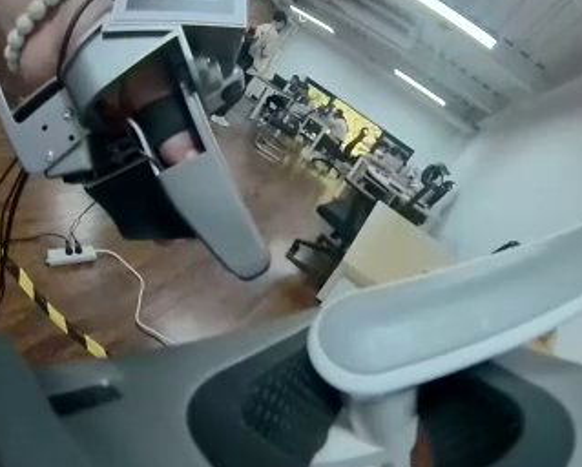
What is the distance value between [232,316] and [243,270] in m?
1.539

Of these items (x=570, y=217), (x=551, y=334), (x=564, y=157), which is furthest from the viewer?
(x=564, y=157)

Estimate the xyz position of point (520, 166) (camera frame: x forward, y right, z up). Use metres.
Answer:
(1.966, 2.174, 0.573)

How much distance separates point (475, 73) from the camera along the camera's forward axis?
10.894 feet

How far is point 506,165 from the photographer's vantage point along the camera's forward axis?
2.352m

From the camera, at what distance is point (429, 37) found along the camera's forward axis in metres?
3.332

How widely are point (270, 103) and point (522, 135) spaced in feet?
14.581

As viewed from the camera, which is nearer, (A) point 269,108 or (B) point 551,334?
(B) point 551,334

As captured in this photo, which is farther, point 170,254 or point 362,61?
point 362,61

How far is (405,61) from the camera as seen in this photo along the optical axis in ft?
13.732

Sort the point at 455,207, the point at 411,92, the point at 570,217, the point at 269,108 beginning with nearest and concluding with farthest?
the point at 570,217, the point at 455,207, the point at 411,92, the point at 269,108

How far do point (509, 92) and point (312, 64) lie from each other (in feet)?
12.755

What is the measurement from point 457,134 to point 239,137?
3.915m

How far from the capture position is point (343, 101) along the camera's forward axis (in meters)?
4.875

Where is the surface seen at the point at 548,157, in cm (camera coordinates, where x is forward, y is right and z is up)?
(153.7, 207.3, 55.0)

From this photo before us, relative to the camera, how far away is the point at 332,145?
492.2cm

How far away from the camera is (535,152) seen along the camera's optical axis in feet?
5.900

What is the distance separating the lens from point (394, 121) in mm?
4681

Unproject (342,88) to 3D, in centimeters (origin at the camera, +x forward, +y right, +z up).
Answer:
(490.3, 88.5, 285.0)

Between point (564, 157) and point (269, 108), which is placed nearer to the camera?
point (564, 157)

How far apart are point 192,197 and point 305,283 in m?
2.065

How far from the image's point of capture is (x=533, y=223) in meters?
1.411

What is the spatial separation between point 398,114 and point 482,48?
232.9cm
